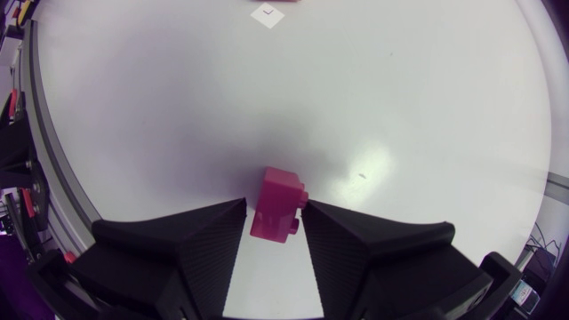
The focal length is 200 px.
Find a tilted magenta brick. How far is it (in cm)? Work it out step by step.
Pixel: (277, 206)
Opposite edges: (258, 200), (296, 210)
Apparent size = sqrt((296 - 258)^2 + (210 - 200)^2) = 39 px
Actual size ≈ 1.9 cm
Depth = focal length * actual size / apparent size = 200 * 1.9 / 39 = 9.7 cm
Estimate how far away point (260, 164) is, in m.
0.124
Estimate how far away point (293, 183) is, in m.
0.101
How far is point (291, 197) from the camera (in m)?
0.096
